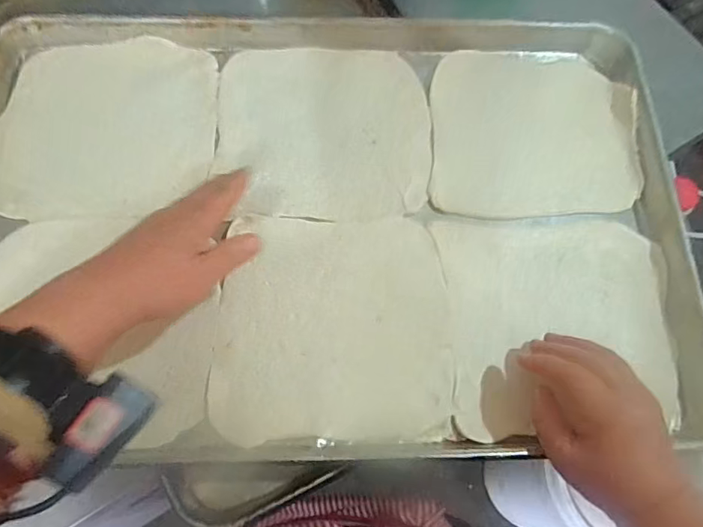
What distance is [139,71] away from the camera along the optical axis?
484 mm

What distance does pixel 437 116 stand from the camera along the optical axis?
1.692ft

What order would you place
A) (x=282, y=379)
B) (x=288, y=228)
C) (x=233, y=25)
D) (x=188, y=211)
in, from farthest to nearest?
(x=233, y=25), (x=288, y=228), (x=282, y=379), (x=188, y=211)

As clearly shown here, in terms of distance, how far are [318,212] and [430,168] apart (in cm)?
11.3

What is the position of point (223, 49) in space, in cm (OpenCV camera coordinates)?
(-12.7, -20.3, 51.0)

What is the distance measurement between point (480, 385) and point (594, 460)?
97mm

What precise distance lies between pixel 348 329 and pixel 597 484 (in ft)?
0.671

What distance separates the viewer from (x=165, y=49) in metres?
0.497

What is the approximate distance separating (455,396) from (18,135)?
43.6 cm

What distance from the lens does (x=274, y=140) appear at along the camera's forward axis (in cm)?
47.9

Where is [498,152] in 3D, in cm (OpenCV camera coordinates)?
(13.2, -9.9, 51.5)

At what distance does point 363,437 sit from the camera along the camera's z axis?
0.384 m

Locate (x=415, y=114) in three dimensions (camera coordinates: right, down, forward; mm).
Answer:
(55, -135, 511)

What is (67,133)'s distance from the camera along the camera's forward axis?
0.441 m

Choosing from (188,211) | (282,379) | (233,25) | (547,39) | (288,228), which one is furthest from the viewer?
(547,39)

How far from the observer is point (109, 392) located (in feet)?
0.896

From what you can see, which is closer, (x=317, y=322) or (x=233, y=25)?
(x=317, y=322)

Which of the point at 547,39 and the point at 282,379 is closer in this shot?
the point at 282,379

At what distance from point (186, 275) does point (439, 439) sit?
230mm

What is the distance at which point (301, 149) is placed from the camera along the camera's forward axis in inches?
18.84

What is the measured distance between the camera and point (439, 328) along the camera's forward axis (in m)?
0.425

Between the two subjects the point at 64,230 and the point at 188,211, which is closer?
the point at 188,211

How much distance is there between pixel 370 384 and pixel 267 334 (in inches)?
3.64
